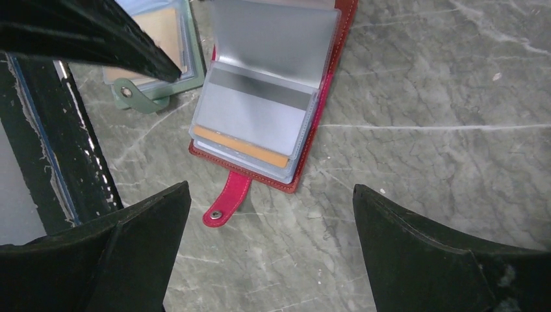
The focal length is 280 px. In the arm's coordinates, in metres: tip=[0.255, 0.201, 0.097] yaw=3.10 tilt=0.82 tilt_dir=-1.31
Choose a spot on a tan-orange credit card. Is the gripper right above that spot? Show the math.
Tan-orange credit card: pixel (274, 158)
Where the gripper would land: (306, 168)
Error right in the picture ≈ -0.020 m
Error up in the picture ≈ 0.009 m
Picture right, in the arm's axes = (cos(yaw), sin(yaw)) = (cos(3.10), sin(3.10)) = (-0.999, 0.042)
Picture up, in the arm's axes = (-sin(yaw), cos(yaw)) = (-0.042, -0.999)
Move = error right × picture right + error up × picture up = -0.020 × (-0.999, 0.042) + 0.009 × (-0.042, -0.999) = (0.020, -0.010) m
New position = tip + move = (0.255, 0.201) + (0.020, -0.010) = (0.275, 0.191) m
Length of the move = √(0.020² + (-0.010)²) = 0.022 m
Lined up (within 0.02 m)? 0.022 ≥ 0.02, so no
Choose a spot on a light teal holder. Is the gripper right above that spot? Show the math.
Light teal holder: pixel (148, 101)
Where the gripper would land: (306, 168)
Error right in the picture ≈ -0.133 m
Error up in the picture ≈ 0.056 m
Picture right, in the arm's axes = (cos(yaw), sin(yaw)) = (cos(3.10), sin(3.10)) = (-0.999, 0.042)
Picture up, in the arm's axes = (-sin(yaw), cos(yaw)) = (-0.042, -0.999)
Move = error right × picture right + error up × picture up = -0.133 × (-0.999, 0.042) + 0.056 × (-0.042, -0.999) = (0.131, -0.062) m
New position = tip + move = (0.255, 0.201) + (0.131, -0.062) = (0.386, 0.139) m
Length of the move = √(0.131² + (-0.062)²) = 0.145 m
Lined up (within 0.02 m)? 0.145 ≥ 0.02, so no
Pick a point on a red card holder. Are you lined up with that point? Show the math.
Red card holder: pixel (217, 216)
Where the gripper would land: (306, 168)
Error right in the picture ≈ -0.066 m
Error up in the picture ≈ -0.038 m
Picture right, in the arm's axes = (cos(yaw), sin(yaw)) = (cos(3.10), sin(3.10)) = (-0.999, 0.042)
Picture up, in the arm's axes = (-sin(yaw), cos(yaw)) = (-0.042, -0.999)
Move = error right × picture right + error up × picture up = -0.066 × (-0.999, 0.042) + (-0.038) × (-0.042, -0.999) = (0.068, 0.035) m
New position = tip + move = (0.255, 0.201) + (0.068, 0.035) = (0.323, 0.236) m
Length of the move = √(0.068² + 0.035²) = 0.076 m
Lined up (within 0.02 m)? 0.076 ≥ 0.02, so no
